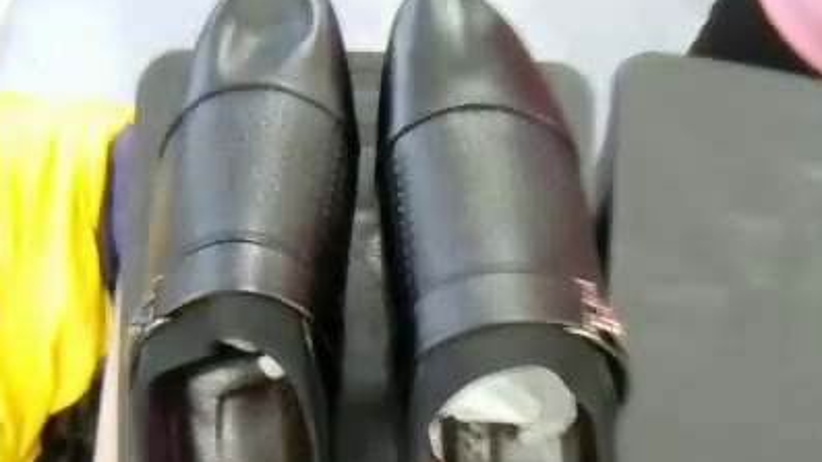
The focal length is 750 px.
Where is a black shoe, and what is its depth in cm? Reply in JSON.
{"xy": [237, 324], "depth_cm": 23.1}
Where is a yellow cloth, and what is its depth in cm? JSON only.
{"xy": [7, 166], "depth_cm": 60.5}
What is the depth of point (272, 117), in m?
0.276
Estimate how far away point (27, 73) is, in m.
1.472
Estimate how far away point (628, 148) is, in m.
0.328
